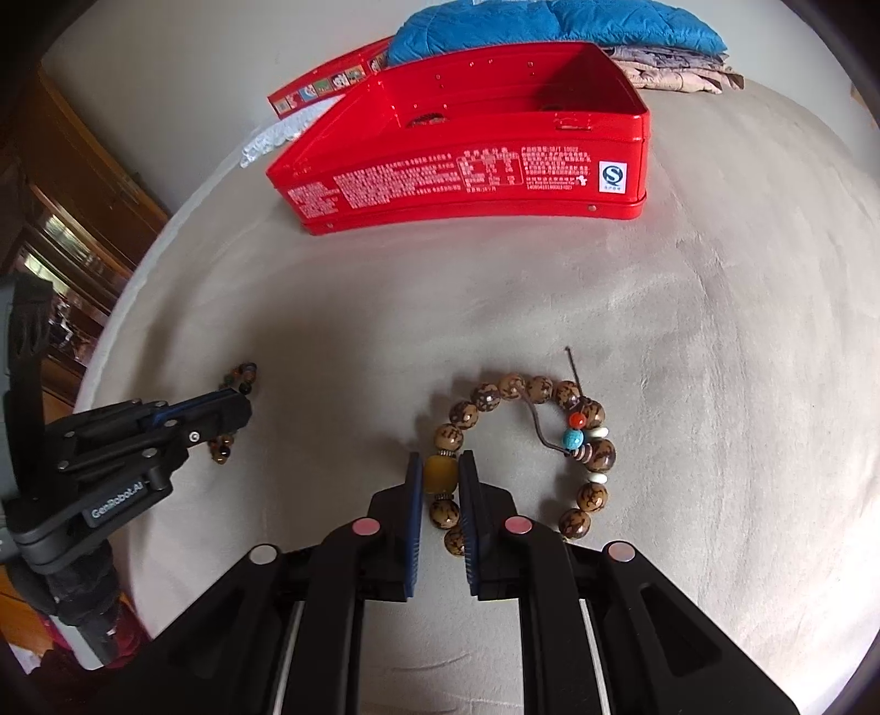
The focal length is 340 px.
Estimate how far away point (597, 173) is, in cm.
13.9
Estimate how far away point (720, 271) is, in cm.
12.8
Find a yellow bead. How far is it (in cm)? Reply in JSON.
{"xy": [441, 470], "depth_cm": 11.8}
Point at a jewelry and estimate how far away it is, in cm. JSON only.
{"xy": [588, 445], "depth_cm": 11.6}
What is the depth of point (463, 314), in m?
0.162
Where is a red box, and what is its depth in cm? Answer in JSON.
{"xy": [539, 127], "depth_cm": 12.6}
